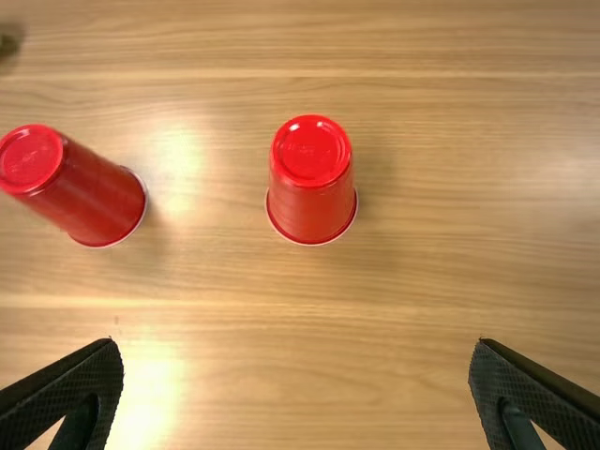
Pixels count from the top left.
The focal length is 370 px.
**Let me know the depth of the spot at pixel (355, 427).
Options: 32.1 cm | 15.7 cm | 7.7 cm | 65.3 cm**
32.1 cm

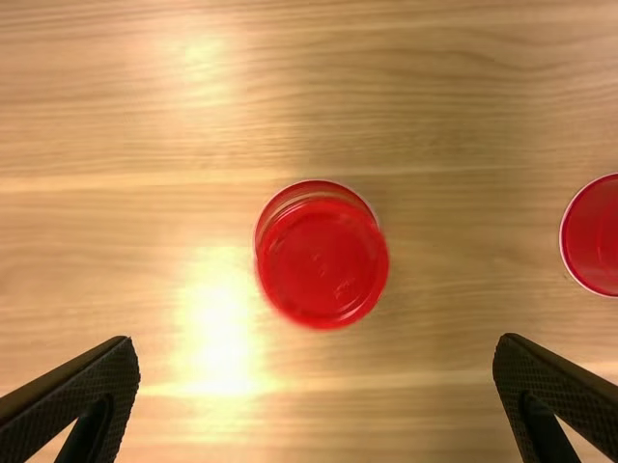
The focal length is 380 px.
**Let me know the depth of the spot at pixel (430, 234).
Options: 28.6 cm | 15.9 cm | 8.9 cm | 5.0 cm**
28.6 cm

